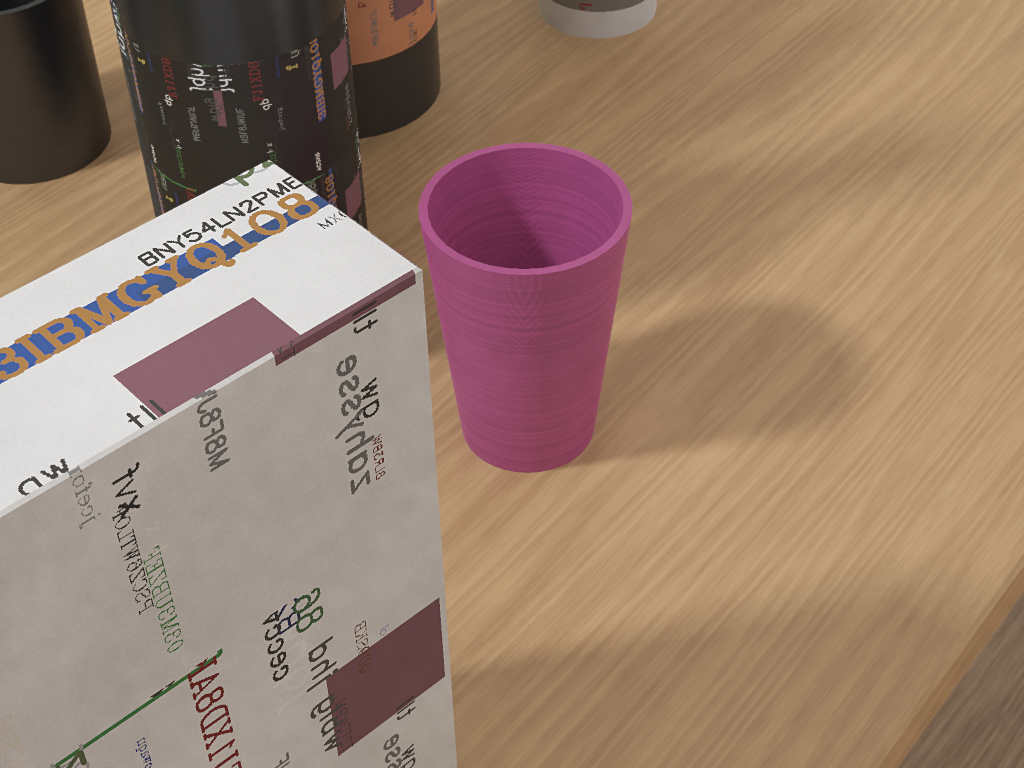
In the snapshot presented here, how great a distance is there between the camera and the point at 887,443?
2.006ft

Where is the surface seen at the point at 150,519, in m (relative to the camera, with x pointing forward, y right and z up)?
(0.336, -0.074, -0.028)

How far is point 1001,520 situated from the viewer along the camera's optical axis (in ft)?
1.91

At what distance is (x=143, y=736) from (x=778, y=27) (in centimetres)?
55.9

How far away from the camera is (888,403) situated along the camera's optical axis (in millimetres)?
627

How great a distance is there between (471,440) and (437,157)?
0.19m

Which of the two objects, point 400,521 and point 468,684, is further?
point 468,684

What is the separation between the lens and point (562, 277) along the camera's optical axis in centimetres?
52.7

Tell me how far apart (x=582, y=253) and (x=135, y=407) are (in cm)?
28.7

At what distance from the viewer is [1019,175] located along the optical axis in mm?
728

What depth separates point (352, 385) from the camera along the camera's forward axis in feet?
1.18

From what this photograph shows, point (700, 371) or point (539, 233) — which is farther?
point (700, 371)

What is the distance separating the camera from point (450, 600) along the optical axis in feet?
1.84

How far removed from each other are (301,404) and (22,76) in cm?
40.7

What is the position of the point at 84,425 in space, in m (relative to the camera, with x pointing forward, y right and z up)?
(0.322, -0.084, -0.008)

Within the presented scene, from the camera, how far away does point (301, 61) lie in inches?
21.29

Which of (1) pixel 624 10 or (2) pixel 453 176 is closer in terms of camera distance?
(2) pixel 453 176

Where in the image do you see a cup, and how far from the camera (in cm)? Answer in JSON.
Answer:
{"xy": [526, 318], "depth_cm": 53.9}
